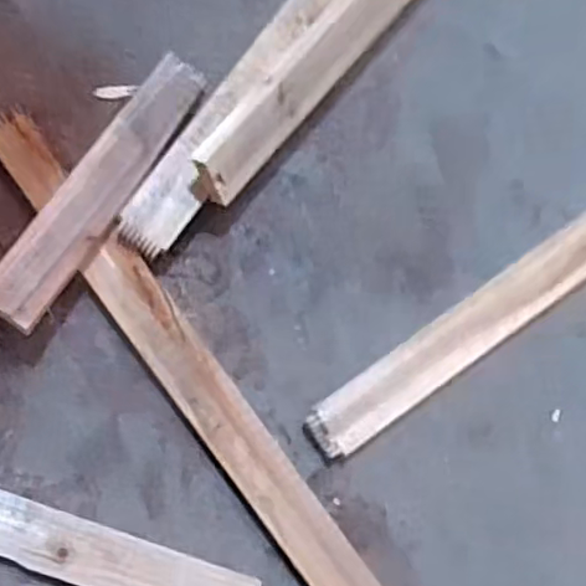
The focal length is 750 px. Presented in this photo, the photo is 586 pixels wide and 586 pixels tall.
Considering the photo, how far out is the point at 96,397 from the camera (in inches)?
19.78

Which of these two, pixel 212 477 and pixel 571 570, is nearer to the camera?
pixel 212 477

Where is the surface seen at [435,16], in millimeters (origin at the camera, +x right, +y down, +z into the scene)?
(105, -208, 628)

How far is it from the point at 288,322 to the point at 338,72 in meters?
0.180

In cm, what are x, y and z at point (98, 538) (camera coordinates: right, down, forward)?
(-12.7, 16.0, 46.9)

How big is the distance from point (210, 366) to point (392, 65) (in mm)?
277

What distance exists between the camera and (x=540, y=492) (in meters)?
0.580

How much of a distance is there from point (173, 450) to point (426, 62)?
0.355 meters

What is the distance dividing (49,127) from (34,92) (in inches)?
1.25

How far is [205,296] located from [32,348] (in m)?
0.126

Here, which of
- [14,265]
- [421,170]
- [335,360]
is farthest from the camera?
[421,170]

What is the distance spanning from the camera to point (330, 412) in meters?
0.524

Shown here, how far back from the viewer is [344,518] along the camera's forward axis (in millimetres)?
531

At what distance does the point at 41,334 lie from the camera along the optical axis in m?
0.501

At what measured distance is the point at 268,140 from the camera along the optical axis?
53.2 centimetres

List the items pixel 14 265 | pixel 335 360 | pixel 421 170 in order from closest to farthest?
pixel 14 265 → pixel 335 360 → pixel 421 170

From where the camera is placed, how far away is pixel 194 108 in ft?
1.813

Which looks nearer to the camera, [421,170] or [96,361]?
[96,361]

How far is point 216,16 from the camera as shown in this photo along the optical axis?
0.590m

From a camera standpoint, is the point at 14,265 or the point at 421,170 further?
the point at 421,170

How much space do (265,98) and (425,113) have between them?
15.2 cm

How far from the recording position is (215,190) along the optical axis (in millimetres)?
512

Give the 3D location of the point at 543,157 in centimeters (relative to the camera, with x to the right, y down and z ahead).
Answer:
(18.9, -10.1, 62.6)
